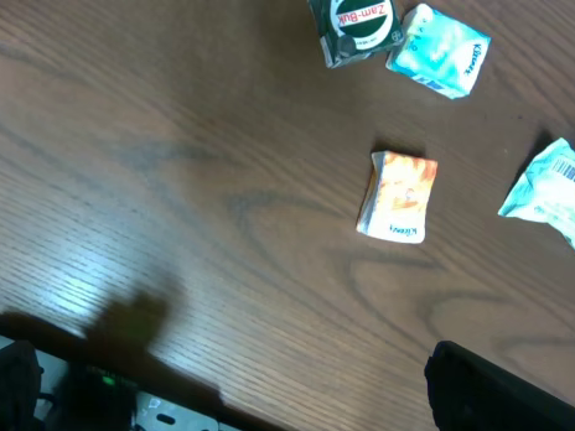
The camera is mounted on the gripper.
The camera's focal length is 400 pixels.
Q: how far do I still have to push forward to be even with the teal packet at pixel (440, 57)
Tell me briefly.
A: Something like 29.5 centimeters.
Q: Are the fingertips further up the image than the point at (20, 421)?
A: Yes.
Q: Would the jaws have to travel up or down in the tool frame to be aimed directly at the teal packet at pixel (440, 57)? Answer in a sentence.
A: In the gripper frame, pointing straight at the teal packet at pixel (440, 57) requires the gripper to move up.
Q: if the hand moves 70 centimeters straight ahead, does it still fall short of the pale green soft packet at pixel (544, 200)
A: No.
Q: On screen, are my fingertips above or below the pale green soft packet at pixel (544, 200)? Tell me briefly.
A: The fingertips appear below the pale green soft packet at pixel (544, 200) in the image.
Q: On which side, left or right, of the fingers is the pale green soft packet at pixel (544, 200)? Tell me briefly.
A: Looks like right.
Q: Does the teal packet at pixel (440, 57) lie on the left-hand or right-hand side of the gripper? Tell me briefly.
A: Right for the teal packet at pixel (440, 57).
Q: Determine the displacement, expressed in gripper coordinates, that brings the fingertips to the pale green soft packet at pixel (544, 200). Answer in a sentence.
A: The gripper should go 30.4 centimeters to the right, 7.6 centimeters down and 28.6 centimeters forward.
